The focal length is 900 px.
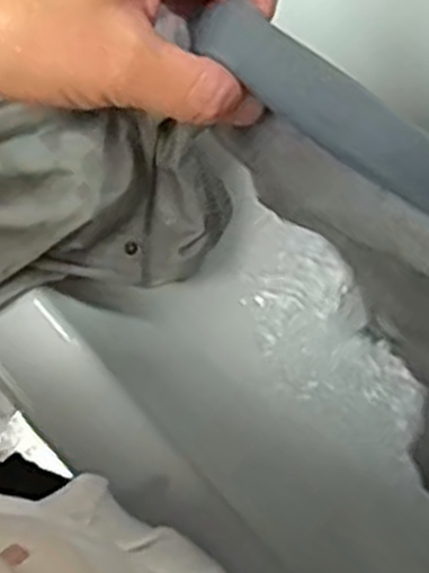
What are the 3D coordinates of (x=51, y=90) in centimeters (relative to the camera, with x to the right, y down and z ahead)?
(-5.0, -5.9, 26.6)

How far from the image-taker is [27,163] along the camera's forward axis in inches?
18.52

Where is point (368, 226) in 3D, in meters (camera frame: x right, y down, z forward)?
(0.056, -0.022, 0.325)

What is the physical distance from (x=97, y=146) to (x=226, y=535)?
228 millimetres

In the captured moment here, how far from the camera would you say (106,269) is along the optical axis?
0.567m

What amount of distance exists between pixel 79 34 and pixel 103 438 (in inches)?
12.20

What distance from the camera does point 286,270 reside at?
654 mm

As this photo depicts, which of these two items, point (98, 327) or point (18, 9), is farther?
point (98, 327)

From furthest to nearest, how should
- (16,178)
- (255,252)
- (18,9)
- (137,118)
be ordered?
(255,252) → (137,118) → (16,178) → (18,9)

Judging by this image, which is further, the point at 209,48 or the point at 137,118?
the point at 137,118

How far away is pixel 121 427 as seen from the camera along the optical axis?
523 mm

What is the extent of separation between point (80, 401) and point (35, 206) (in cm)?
11.9

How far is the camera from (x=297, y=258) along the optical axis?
65.6cm

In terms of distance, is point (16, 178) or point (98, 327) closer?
point (16, 178)

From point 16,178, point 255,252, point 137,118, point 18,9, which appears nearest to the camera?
point 18,9

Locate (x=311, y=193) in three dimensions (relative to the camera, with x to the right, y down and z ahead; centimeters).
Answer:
(3.5, -3.4, 32.6)

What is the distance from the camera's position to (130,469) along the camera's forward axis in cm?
51.7

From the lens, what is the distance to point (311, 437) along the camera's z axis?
634 millimetres

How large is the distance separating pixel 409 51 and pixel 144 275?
273 millimetres

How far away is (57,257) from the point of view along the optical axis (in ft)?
1.733

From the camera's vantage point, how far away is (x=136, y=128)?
1.799 feet

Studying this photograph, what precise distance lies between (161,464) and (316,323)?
7.15 inches

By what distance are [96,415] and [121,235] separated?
11.2 centimetres
